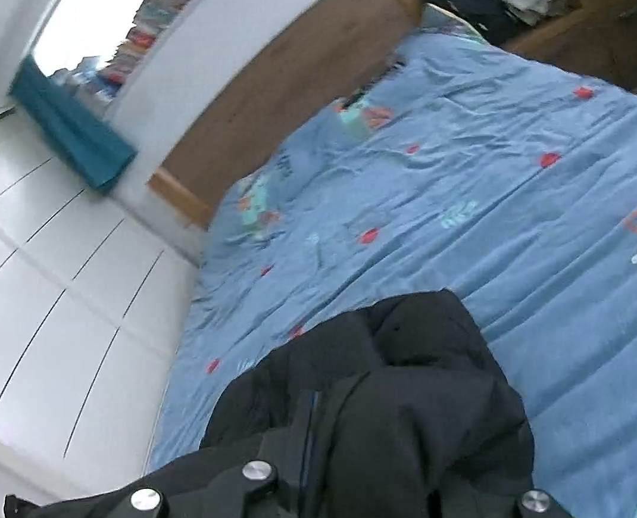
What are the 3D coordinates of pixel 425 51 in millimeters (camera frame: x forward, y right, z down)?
(1133, 366, -762)

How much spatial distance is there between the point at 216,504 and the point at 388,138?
3.615 feet

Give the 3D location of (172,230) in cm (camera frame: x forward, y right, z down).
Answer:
(200.7, -84.0, -18.3)

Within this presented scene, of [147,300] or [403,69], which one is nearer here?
[403,69]

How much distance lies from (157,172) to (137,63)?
606 mm

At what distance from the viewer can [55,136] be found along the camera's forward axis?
1581 millimetres

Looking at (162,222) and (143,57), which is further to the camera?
(162,222)

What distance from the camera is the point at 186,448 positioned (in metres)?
0.73

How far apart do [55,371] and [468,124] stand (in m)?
1.54

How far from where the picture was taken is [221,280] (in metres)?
1.38

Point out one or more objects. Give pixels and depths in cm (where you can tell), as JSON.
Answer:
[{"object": "black coat", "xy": [406, 409]}, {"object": "bed", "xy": [555, 213], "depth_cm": 42.3}]

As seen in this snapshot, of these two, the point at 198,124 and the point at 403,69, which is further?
the point at 198,124

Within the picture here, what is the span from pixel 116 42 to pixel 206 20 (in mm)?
545

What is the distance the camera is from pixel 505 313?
15.46 inches

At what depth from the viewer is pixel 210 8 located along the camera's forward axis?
4.400ft

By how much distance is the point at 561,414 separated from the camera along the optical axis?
25.9 centimetres

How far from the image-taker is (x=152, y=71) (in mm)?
1508

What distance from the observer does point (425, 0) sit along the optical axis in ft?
4.05
